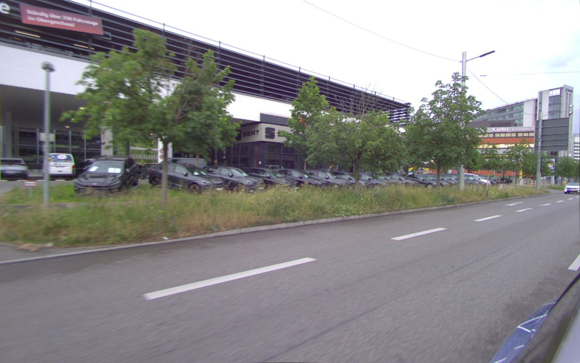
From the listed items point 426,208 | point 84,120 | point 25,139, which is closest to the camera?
point 84,120

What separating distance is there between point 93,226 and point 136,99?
10.4ft

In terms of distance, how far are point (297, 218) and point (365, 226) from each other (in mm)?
2258

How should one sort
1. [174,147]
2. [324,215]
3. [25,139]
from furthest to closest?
[25,139] → [324,215] → [174,147]

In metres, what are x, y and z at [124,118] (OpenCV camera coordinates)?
(-4.12, -1.47, 7.66)

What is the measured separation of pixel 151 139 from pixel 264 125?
23.9 m

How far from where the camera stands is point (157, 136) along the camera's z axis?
8894 mm

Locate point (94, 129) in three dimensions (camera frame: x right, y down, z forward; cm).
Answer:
(-473, -115, 739)

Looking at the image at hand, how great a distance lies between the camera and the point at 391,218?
1183cm

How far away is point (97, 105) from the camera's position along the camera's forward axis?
7.38 meters

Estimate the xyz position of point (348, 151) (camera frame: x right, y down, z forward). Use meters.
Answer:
(2.98, -1.22, 14.40)

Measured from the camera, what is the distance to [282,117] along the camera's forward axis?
33817mm

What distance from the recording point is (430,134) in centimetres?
1926

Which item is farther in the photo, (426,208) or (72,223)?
(426,208)

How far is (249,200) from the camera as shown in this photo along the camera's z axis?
9842 mm

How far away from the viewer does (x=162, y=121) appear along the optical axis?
7946 millimetres

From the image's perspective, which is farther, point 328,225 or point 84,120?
point 328,225

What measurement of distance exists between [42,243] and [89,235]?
882 mm

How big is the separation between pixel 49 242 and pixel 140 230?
180 cm

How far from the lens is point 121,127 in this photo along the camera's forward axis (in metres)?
7.32

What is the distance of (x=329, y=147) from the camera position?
13946 mm

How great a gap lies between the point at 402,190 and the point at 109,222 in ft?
44.7
